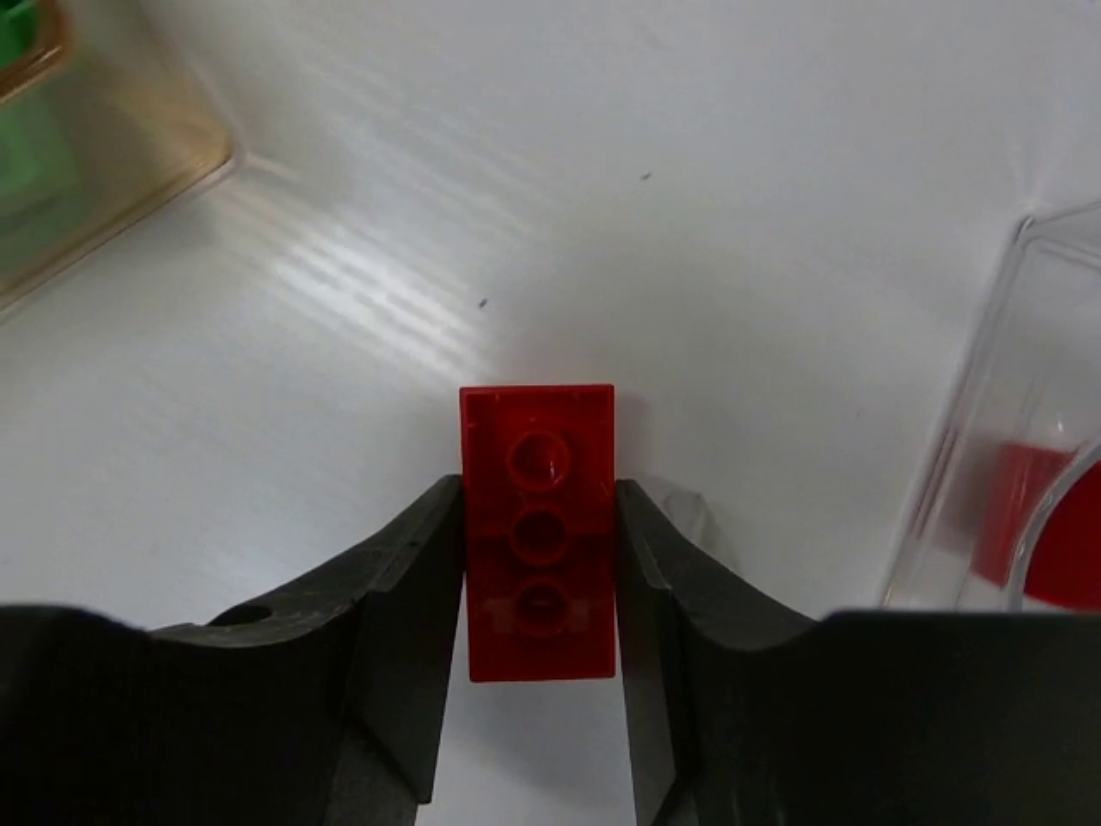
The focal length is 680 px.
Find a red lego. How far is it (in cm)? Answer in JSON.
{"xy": [537, 443], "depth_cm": 13.7}
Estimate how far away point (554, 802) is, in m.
0.175
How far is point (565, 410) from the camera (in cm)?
13.9
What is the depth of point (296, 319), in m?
0.159
